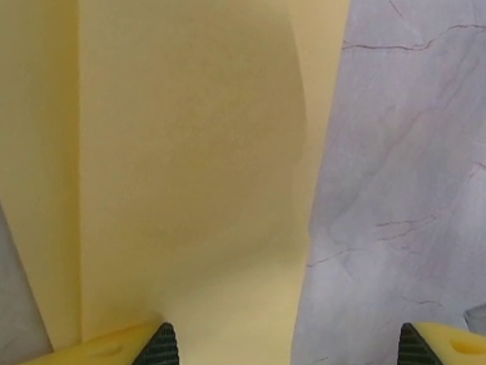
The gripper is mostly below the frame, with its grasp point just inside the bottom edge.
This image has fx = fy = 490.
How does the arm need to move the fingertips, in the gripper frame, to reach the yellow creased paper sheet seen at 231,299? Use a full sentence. The fingertips will meet the yellow creased paper sheet seen at 231,299 after a gripper-frame move of 0.4 inches left, 0.1 inches up and 0.5 inches forward.
